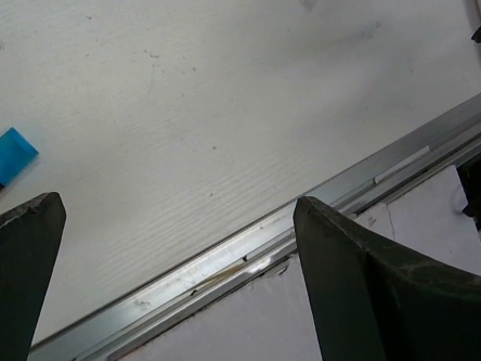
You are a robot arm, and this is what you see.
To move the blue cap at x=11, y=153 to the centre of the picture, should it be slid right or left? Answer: right
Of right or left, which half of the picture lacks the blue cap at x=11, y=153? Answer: right
